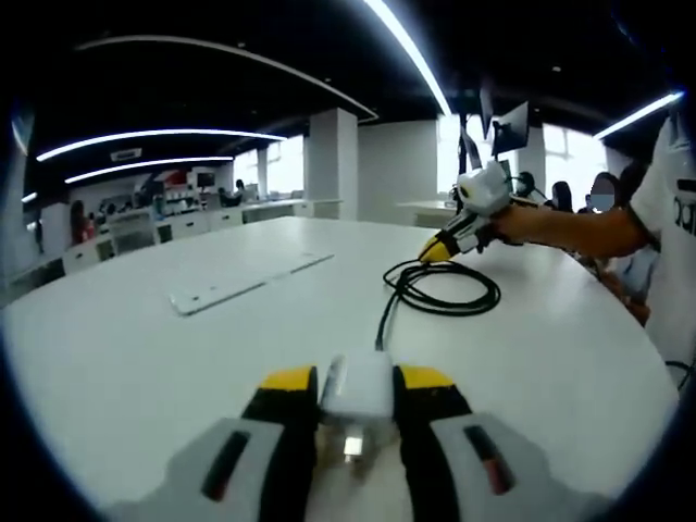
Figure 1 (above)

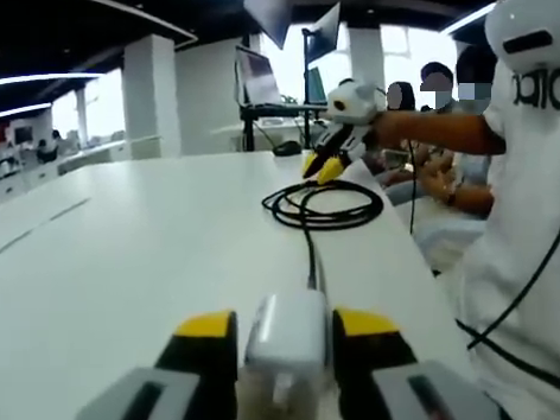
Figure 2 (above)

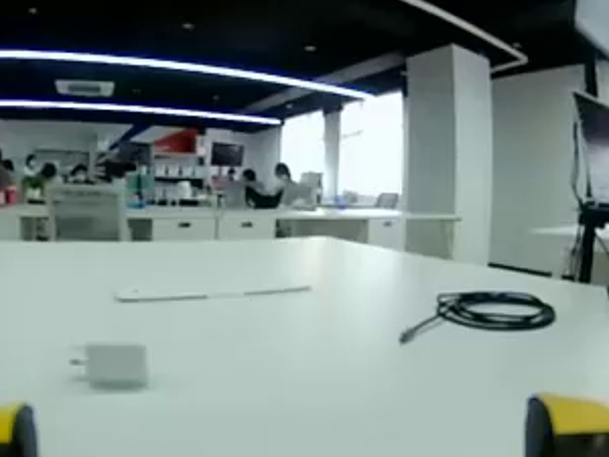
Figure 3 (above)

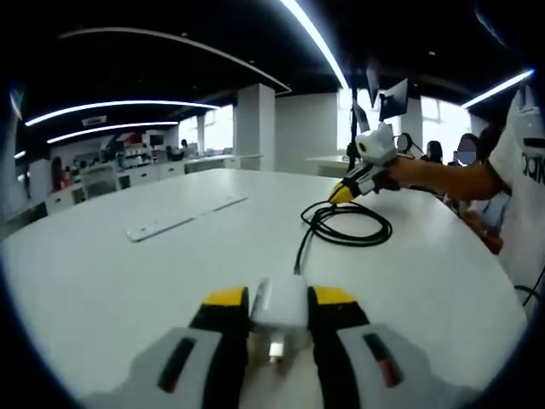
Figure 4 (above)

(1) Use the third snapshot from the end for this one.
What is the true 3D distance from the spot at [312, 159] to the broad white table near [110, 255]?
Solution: about 33.2 centimeters
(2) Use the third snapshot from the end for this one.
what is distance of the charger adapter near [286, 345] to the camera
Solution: about 8.8 centimeters
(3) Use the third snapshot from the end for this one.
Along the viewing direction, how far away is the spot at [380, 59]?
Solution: about 386.8 centimeters
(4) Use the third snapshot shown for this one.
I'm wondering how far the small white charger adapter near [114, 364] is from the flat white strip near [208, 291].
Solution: about 32.9 centimeters
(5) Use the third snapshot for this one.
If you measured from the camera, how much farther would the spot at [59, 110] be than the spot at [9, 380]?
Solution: about 499.7 centimeters
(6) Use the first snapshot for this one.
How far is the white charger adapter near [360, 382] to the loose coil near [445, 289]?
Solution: about 23.3 centimeters
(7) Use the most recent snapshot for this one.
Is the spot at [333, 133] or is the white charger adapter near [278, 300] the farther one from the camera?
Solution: the spot at [333, 133]
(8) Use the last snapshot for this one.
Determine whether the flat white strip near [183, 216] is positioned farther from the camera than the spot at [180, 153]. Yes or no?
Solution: no
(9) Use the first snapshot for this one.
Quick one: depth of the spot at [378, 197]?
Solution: about 500.4 centimeters
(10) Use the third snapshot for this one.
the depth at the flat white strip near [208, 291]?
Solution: about 60.6 centimeters
